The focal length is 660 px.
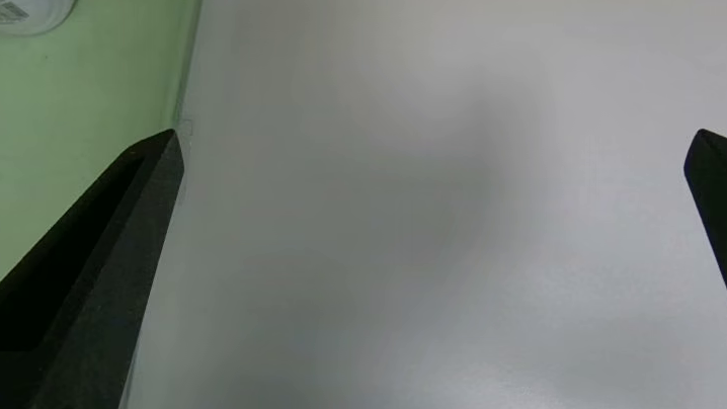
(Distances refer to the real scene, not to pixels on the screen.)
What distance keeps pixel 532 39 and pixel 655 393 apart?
0.419ft

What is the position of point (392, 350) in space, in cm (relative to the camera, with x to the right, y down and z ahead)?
(1.0, 4.9, 22.2)

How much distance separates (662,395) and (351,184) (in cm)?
12.5

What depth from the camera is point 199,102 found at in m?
0.236

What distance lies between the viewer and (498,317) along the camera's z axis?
8.73 inches

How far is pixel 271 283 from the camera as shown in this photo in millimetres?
227

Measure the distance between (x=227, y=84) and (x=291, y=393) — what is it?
0.110m

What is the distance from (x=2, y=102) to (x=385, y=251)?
14.9 centimetres

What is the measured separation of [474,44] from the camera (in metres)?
0.234

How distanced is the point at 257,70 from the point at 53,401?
18.1 centimetres

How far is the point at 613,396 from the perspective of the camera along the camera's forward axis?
0.711 ft

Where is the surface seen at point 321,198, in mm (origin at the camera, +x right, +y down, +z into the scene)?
(-15, -2, 230)

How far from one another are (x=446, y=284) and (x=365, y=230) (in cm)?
3.3

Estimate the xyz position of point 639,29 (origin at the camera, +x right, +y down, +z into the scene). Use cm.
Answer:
(9.9, -6.3, 23.2)

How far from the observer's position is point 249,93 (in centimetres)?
23.5

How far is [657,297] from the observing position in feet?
0.722

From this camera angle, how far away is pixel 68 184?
0.766 ft

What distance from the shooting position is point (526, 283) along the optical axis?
0.223m
